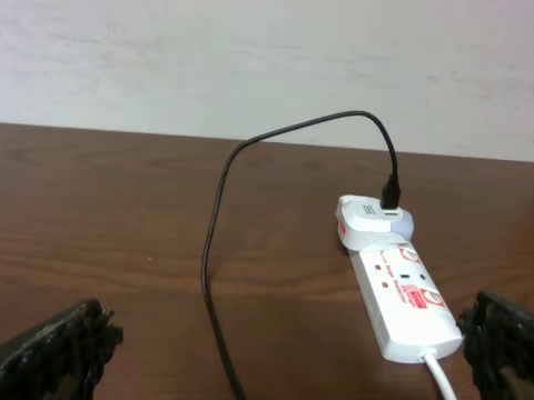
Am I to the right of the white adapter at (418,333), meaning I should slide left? No
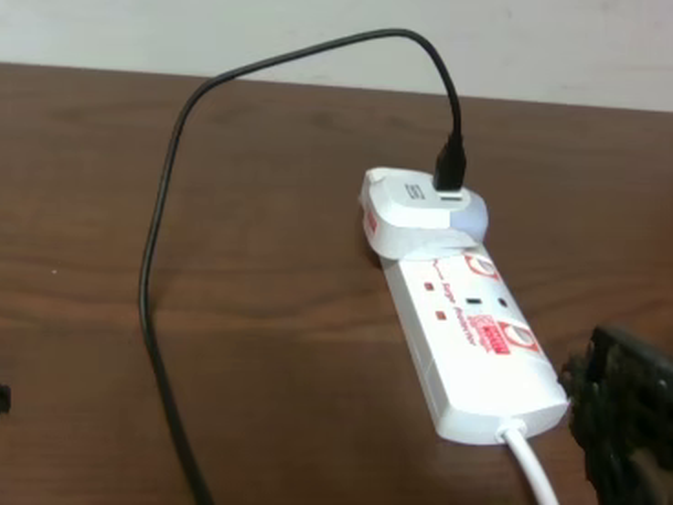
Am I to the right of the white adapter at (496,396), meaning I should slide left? No
